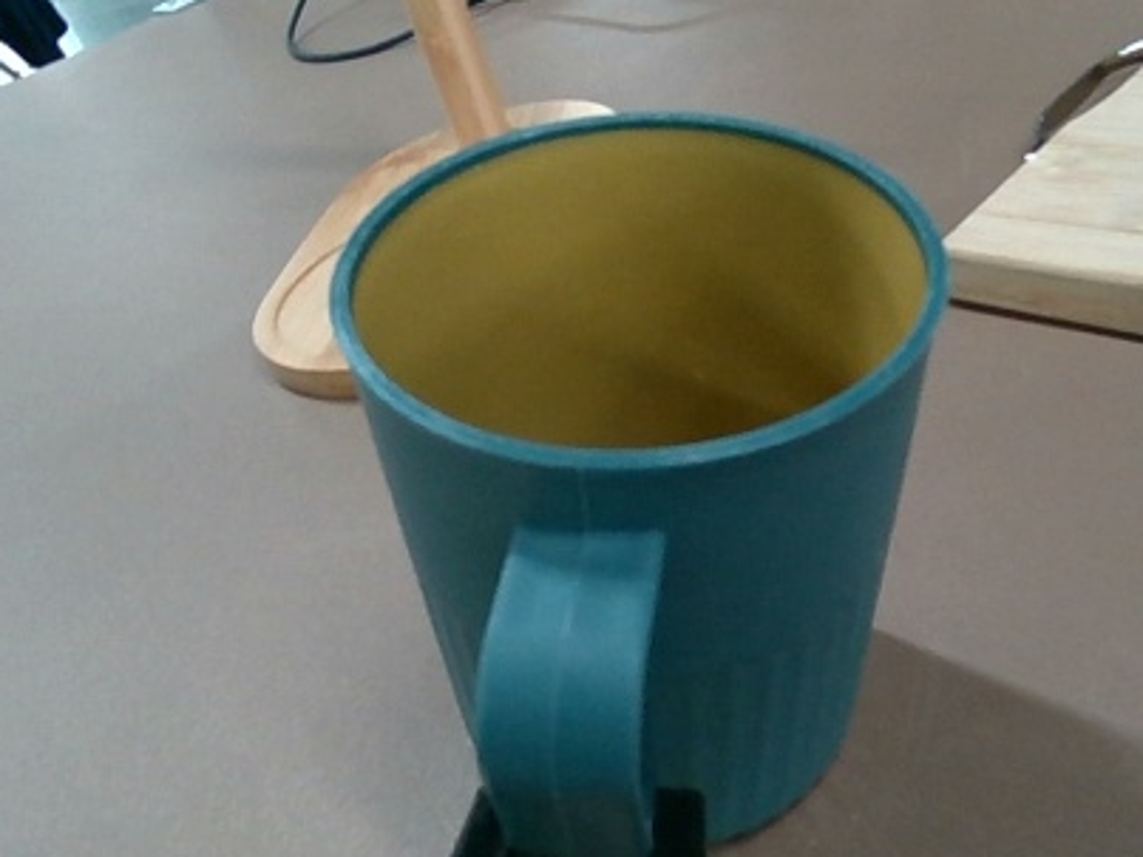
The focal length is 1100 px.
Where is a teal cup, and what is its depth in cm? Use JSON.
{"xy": [636, 333], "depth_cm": 19.3}
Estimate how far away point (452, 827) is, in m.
0.212
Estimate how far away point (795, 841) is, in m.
0.190
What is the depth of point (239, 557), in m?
0.303
